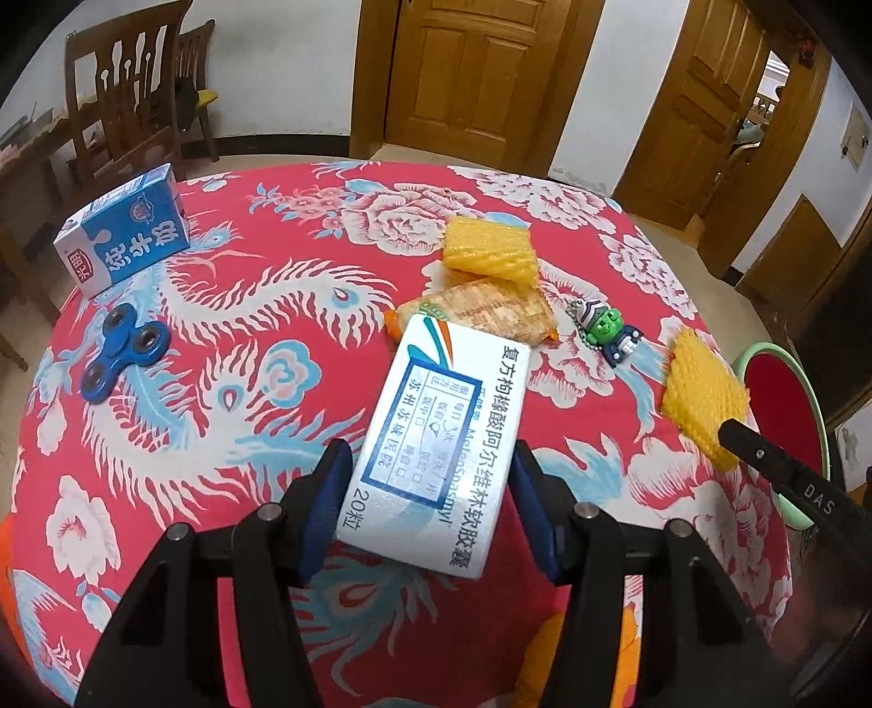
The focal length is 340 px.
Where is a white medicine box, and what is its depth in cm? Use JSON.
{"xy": [436, 436], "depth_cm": 11.0}
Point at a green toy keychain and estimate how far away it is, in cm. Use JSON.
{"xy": [611, 333], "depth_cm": 18.1}
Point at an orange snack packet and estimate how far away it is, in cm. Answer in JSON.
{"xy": [491, 313], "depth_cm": 16.3}
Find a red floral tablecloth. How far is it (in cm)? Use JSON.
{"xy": [273, 436], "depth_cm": 13.4}
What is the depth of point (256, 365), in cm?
15.2
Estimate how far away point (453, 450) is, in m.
0.108
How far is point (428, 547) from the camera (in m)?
0.093
